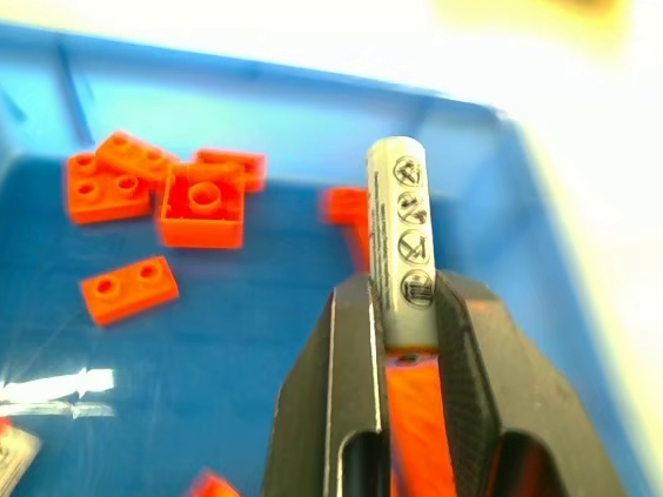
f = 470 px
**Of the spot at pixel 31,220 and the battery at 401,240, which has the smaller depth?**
The battery at 401,240.

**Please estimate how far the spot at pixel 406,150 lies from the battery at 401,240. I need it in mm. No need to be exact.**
23mm.

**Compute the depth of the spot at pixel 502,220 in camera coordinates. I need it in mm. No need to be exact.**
182mm.

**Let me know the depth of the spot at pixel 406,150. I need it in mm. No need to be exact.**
109mm.

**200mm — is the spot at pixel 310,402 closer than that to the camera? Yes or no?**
Yes.

